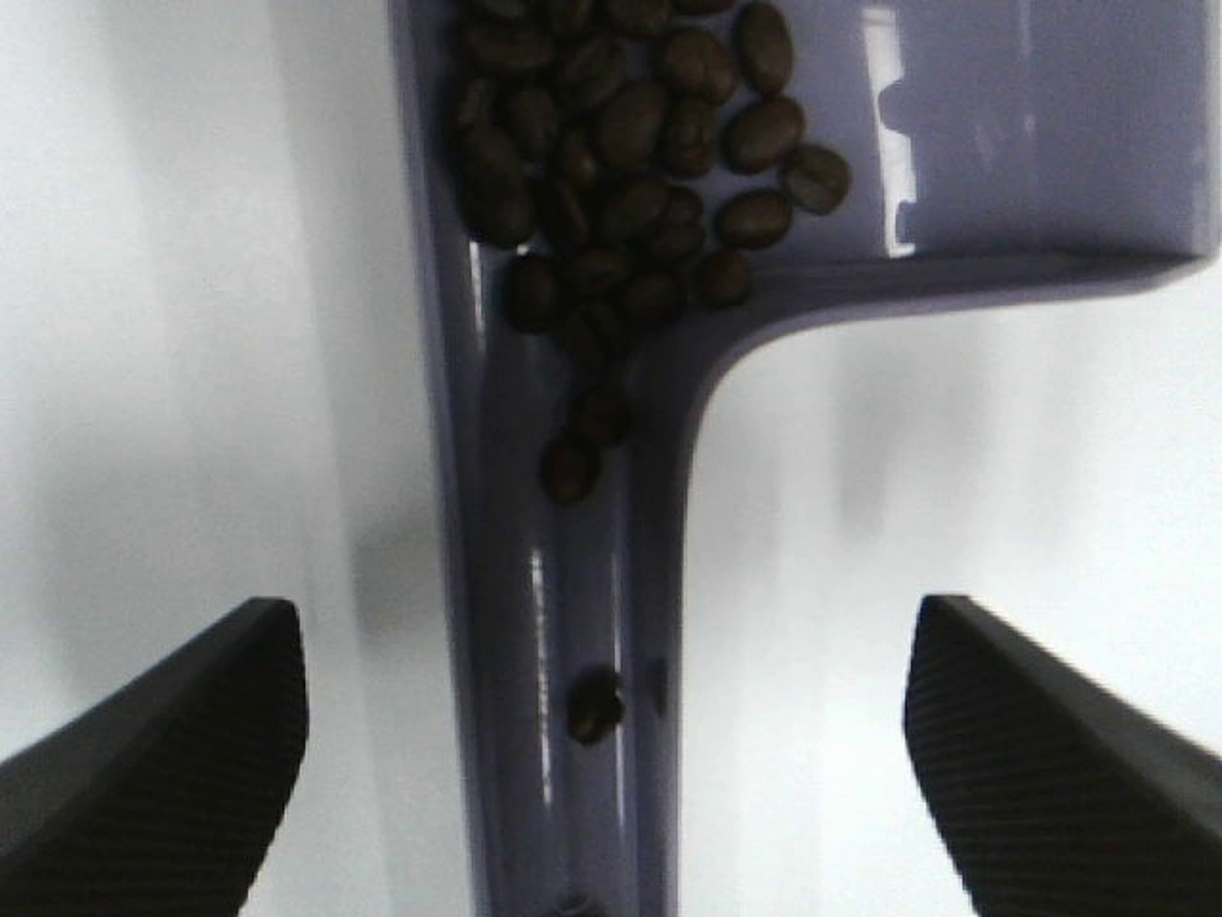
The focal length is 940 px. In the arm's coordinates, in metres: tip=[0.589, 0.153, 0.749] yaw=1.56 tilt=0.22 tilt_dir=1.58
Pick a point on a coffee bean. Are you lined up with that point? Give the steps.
Coffee bean: pixel (631, 153)
Where the gripper would land: (557, 540)
Gap right in the image ≈ 0.011 m
Gap up in the image ≈ 0.060 m
Image right, in the arm's axes = (cos(yaw), sin(yaw)) = (cos(1.56), sin(1.56)) = (0.011, 1.000)
Image up, in the arm's axes = (-sin(yaw), cos(yaw)) = (-1.000, 0.011)
Move = gap right * image right + gap up * image up = 0.011 * (0.011, 1.000) + 0.060 * (-1.000, 0.011) = (-0.060, 0.012) m
Target = tip + move = (0.589, 0.153) + (-0.060, 0.012) = (0.529, 0.165) m
Length of the move = sqrt((-0.060)^2 + 0.012^2) = 0.061 m
Lined up (within 0.02 m)? 0.061 >= 0.02, so no
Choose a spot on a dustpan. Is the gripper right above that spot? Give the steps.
Dustpan: pixel (573, 383)
Where the gripper would land: (557, 540)
Gap right in the image ≈ 0.003 m
Gap up in the image ≈ 0.026 m
Image right, in the arm's axes = (cos(yaw), sin(yaw)) = (cos(1.56), sin(1.56)) = (0.011, 1.000)
Image up, in the arm's axes = (-sin(yaw), cos(yaw)) = (-1.000, 0.011)
Move = gap right * image right + gap up * image up = 0.003 * (0.011, 1.000) + 0.026 * (-1.000, 0.011) = (-0.026, 0.003) m
Target = tip + move = (0.589, 0.153) + (-0.026, 0.003) = (0.563, 0.156) m
Length of the move = sqrt((-0.026)^2 + 0.003^2) = 0.026 m
Lined up (within 0.02 m)? 0.026 >= 0.02, so no
